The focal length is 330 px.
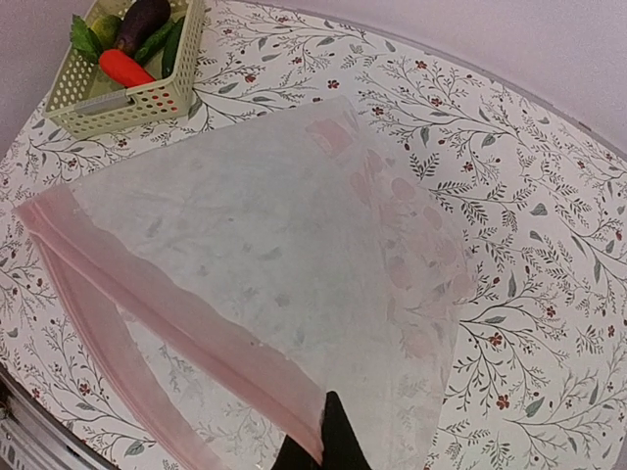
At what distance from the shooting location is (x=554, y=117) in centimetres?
42.5

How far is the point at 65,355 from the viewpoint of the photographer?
313mm

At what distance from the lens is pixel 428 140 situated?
0.40m

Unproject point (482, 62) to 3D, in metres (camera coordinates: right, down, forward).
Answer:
(0.276, -0.281, 0.452)

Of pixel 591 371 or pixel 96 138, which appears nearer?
pixel 591 371

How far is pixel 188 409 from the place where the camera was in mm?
304

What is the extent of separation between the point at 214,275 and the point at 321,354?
0.14 metres

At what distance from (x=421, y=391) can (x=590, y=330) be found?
25.7cm

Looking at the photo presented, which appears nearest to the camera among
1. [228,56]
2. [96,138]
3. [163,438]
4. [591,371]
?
[163,438]

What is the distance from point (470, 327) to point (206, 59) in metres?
0.52

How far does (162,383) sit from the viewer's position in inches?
12.27

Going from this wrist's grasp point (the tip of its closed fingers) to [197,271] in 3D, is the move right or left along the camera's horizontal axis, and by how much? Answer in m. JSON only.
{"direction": "left", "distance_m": 0.125}

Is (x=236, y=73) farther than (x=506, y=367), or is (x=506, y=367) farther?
(x=236, y=73)

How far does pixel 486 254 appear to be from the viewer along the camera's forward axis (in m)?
0.36

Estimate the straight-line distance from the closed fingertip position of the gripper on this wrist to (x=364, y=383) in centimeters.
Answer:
24.6

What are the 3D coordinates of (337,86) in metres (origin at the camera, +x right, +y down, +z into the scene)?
(0.031, -0.201, 0.427)

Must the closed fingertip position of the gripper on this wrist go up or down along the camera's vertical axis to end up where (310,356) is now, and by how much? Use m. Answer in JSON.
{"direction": "down", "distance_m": 0.072}

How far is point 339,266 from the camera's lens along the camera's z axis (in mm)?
349

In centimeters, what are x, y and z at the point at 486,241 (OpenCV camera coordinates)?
(20.4, 1.0, 36.2)

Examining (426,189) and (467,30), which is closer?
(426,189)

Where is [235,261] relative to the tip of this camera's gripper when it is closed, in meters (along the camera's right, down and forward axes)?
(-0.085, -0.022, 0.252)

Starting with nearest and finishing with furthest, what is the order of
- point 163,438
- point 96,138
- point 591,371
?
point 163,438, point 591,371, point 96,138

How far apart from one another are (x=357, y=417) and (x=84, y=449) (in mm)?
331

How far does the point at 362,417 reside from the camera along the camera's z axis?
0.30 metres

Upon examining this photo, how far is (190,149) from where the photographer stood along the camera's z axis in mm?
391

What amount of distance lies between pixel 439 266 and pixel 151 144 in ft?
1.29

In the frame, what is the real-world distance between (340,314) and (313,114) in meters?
0.25
